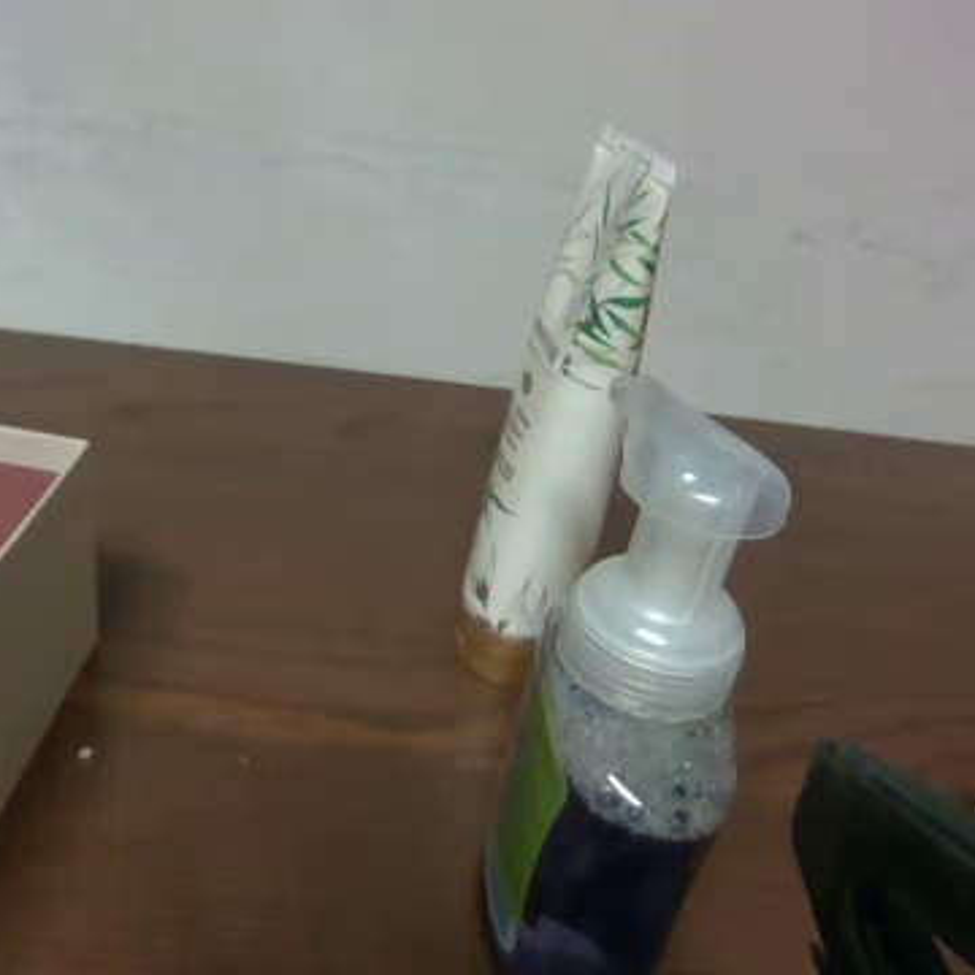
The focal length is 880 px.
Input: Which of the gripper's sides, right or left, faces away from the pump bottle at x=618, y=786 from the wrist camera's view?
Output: left
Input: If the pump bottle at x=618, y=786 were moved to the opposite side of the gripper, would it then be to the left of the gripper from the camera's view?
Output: yes
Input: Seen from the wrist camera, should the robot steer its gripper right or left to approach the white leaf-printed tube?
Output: right
